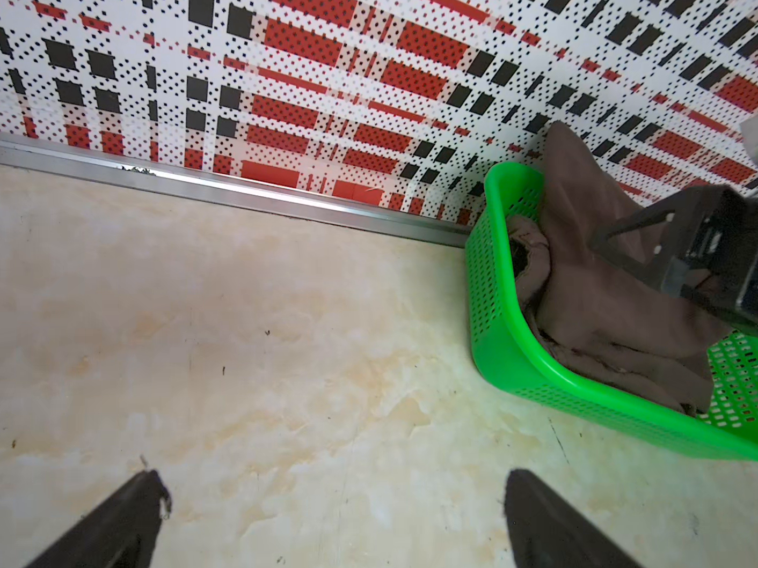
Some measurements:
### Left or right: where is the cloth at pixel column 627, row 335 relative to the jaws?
Right.

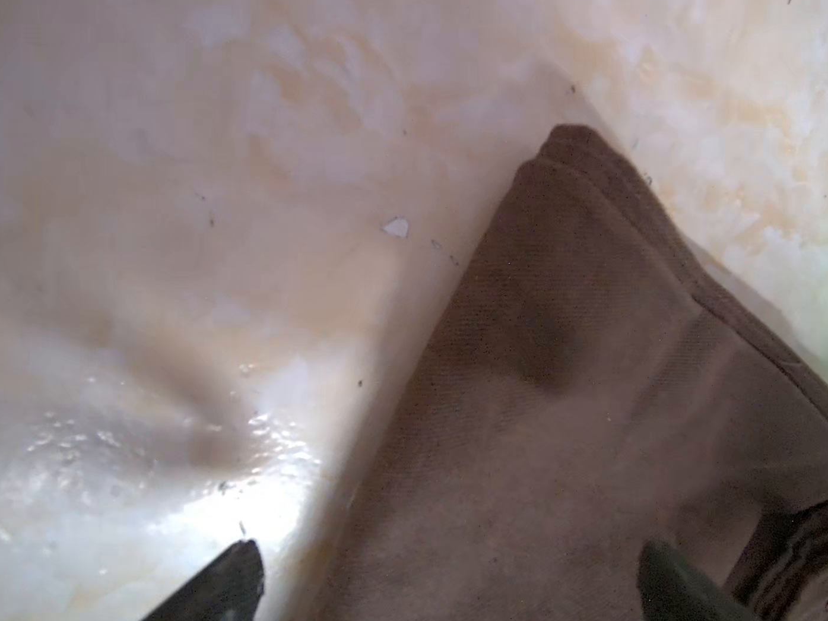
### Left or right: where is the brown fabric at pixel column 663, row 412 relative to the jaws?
Right.

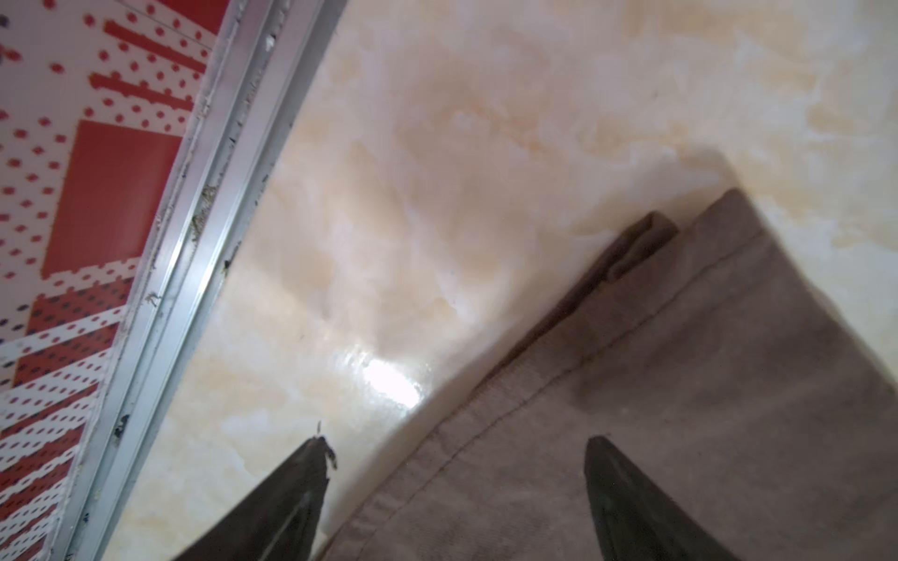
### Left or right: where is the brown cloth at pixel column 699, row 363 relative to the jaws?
Right.

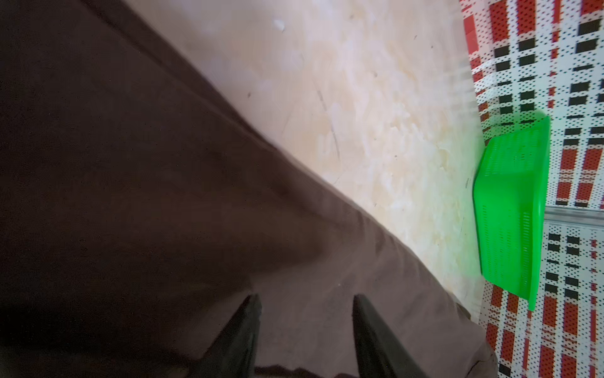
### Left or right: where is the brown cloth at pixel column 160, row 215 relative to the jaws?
Left.

